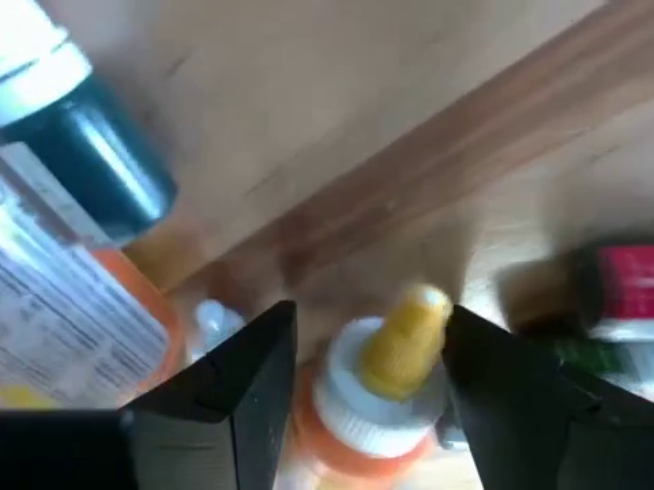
How big is the gap between the gripper tips and the orange bottle at (368, 388)? Answer in cm. Number only.
1.8
